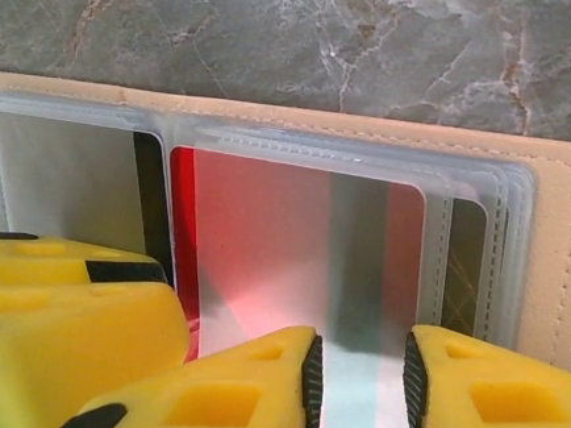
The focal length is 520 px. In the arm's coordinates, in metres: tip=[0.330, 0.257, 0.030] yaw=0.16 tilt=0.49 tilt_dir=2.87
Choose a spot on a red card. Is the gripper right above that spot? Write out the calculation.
Red card: pixel (267, 239)
Spot straight below the gripper: (388, 317)
Error right in the image ~ -0.029 m
Error up in the image ~ 0.012 m
Image right, in the arm's axes = (cos(yaw), sin(yaw)) = (cos(0.16), sin(0.16)) = (0.987, 0.159)
Image up, in the arm's axes = (-sin(yaw), cos(yaw)) = (-0.159, 0.987)
Move = error right * image right + error up * image up = -0.029 * (0.987, 0.159) + 0.012 * (-0.159, 0.987) = (-0.031, 0.007) m
Goal = tip + move = (0.330, 0.257) + (-0.031, 0.007) = (0.299, 0.264) m
Distance to move = sqrt((-0.031)**2 + 0.007**2) = 0.032 m
Lined up (within 0.02 m)? 0.032 >= 0.02, so no
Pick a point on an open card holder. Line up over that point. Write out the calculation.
Open card holder: pixel (555, 239)
Spot straight below the gripper: (388, 317)
Error right in the image ~ 0.030 m
Error up in the image ~ 0.021 m
Image right, in the arm's axes = (cos(yaw), sin(yaw)) = (cos(0.16), sin(0.16)) = (0.987, 0.159)
Image up, in the arm's axes = (-sin(yaw), cos(yaw)) = (-0.159, 0.987)
Move = error right * image right + error up * image up = 0.030 * (0.987, 0.159) + 0.021 * (-0.159, 0.987) = (0.026, 0.025) m
Goal = tip + move = (0.330, 0.257) + (0.026, 0.025) = (0.356, 0.282) m
Distance to move = sqrt(0.026**2 + 0.025**2) = 0.036 m
Lined up already (within 0.02 m)? 0.036 >= 0.02, so no
